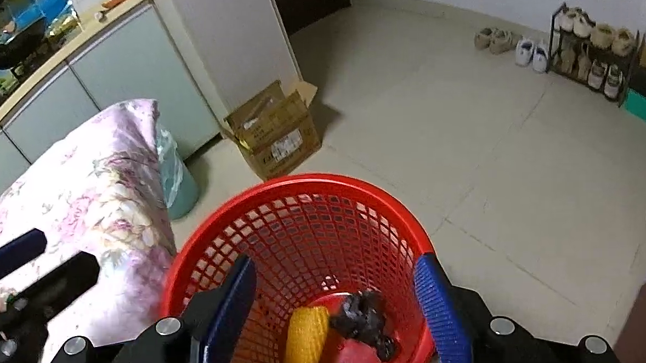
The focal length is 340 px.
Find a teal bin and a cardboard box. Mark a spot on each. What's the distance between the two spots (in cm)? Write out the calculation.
Teal bin: at (180, 175), depth: about 116.0 cm
Cardboard box: at (279, 137), depth: about 114.6 cm
Gap across the image: about 40.2 cm
Depth gap = 116.0 - 114.6 = 1.4 cm
Straight-line distance = sqrt(gap across the image^2 + depth gap^2) = sqrt(40.2^2 + 1.4^2) = 40.2 cm
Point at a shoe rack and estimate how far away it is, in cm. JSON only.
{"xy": [591, 55], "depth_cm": 106.6}
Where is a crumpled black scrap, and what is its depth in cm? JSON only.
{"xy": [367, 321], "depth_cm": 31.0}
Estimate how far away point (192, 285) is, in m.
0.249
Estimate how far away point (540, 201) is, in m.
0.918
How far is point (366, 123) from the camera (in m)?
1.330
